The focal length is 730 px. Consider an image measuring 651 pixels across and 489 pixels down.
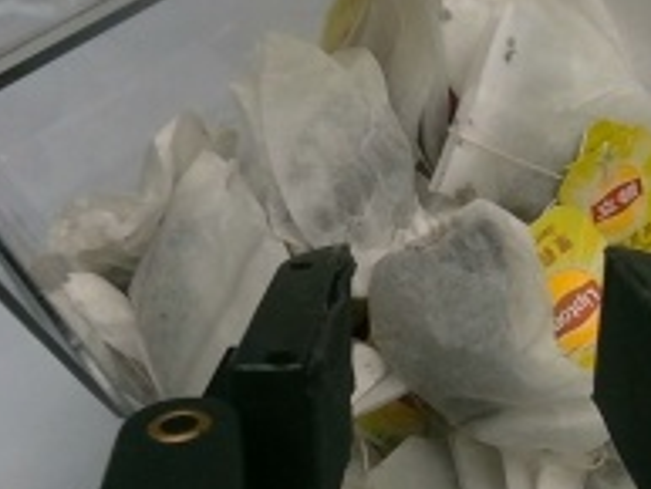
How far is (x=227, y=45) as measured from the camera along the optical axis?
252mm

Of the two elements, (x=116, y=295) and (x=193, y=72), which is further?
(x=193, y=72)

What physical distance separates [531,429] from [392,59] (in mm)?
84

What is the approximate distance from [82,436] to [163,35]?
136mm

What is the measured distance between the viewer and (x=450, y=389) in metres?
0.121

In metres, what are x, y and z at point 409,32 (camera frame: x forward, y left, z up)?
(0.155, -0.018, 0.045)

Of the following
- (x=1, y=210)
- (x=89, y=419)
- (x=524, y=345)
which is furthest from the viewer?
(x=1, y=210)

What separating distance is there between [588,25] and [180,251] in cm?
10.0

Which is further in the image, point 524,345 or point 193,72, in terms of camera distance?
point 193,72

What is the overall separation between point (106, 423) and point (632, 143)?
144 mm

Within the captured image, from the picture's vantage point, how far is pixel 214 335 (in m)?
0.137

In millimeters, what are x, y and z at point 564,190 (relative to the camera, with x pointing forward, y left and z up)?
(149, -50, 11)

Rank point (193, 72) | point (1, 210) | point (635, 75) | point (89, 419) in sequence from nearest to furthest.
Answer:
point (635, 75), point (89, 419), point (1, 210), point (193, 72)

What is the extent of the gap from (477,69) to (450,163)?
0.020 meters

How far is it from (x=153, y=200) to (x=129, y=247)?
13 mm

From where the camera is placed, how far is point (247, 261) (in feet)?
0.446

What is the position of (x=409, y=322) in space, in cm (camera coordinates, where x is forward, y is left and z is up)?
(12.6, -1.5, -1.3)

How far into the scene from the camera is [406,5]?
152 millimetres

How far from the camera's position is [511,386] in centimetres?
11.8

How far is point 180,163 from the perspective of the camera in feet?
0.510

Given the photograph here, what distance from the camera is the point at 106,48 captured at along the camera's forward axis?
25.3 cm

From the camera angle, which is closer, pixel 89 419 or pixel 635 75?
pixel 635 75

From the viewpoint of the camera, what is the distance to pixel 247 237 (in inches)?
5.46
